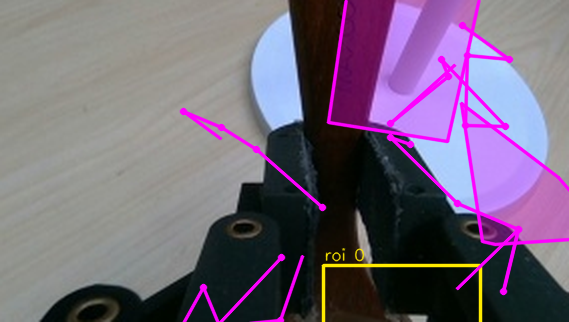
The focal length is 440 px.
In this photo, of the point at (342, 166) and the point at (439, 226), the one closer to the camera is the point at (439, 226).
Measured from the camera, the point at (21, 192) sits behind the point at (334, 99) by 13.5 centimeters.
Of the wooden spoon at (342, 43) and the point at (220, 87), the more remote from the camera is the point at (220, 87).
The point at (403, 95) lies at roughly 29.8 centimeters from the camera.
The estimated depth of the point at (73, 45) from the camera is 29.2 centimeters.
